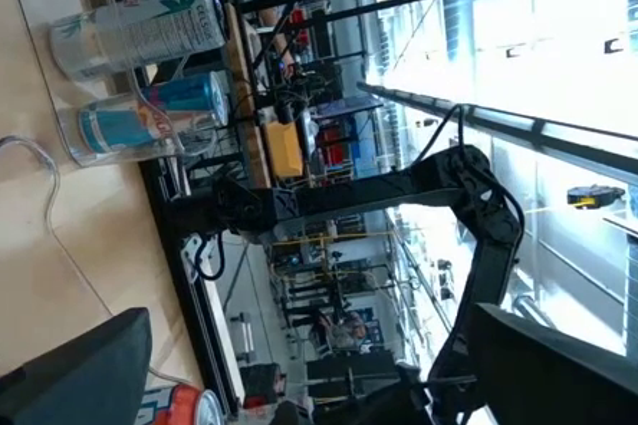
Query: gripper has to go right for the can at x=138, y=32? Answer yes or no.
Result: no
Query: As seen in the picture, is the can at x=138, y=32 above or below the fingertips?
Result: The can at x=138, y=32 appears above the fingertips in the picture.
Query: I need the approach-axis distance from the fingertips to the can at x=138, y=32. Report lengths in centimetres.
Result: 30.5 cm more.
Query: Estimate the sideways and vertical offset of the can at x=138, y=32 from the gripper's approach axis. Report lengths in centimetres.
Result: You'd move 10.6 cm to the left and 9.0 cm up.
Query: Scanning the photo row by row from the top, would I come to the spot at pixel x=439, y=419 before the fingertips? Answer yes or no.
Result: No.
